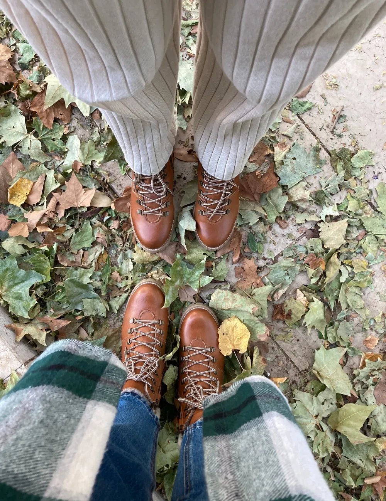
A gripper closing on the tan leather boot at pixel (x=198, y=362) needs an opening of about 93 millimetres.
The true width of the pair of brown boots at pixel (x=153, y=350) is 237 millimetres.
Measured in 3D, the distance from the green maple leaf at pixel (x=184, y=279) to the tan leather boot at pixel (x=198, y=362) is 178 millimetres.
